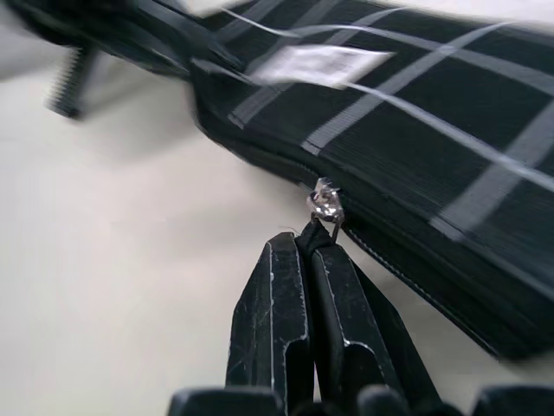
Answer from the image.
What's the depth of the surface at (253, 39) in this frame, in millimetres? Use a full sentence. From where the picture was taken, the surface at (253, 39) is about 153 mm away.
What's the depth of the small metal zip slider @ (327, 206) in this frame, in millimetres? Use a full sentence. From where the picture was taken, the small metal zip slider @ (327, 206) is about 94 mm away.
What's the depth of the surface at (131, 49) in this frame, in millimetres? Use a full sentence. From where the picture was taken, the surface at (131, 49) is about 154 mm away.
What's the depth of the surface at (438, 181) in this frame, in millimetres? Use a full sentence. From where the picture was taken, the surface at (438, 181) is about 90 mm away.
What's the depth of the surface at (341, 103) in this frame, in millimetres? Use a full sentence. From where the picture was taken, the surface at (341, 103) is about 116 mm away.
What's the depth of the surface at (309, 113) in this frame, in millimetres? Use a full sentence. From where the picture was taken, the surface at (309, 113) is about 115 mm away.
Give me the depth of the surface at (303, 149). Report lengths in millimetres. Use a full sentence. Seen from the camera, the surface at (303, 149) lies at a depth of 104 mm.
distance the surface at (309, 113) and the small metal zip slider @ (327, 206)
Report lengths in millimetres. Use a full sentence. The distance from the surface at (309, 113) to the small metal zip slider @ (327, 206) is 38 mm.
